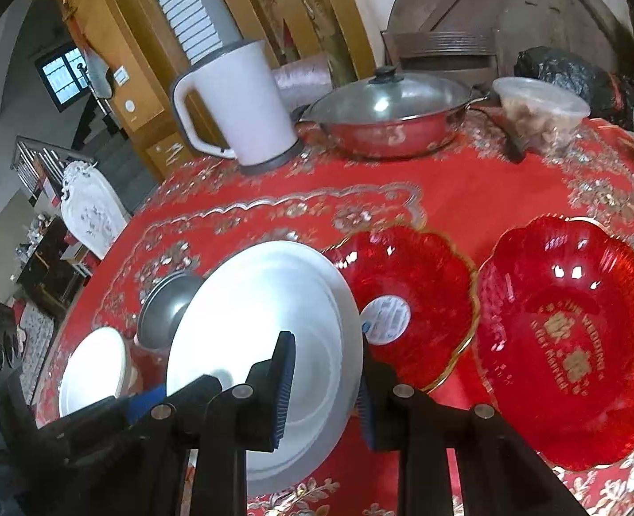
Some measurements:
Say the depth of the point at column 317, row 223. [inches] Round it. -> 13 in.
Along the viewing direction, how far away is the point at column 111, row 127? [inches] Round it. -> 103 in.
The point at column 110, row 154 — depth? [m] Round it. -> 2.55 m.
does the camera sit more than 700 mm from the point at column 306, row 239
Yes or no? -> No.
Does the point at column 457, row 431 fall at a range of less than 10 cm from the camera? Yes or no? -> Yes.
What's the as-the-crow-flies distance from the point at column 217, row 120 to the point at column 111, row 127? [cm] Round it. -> 374 cm.
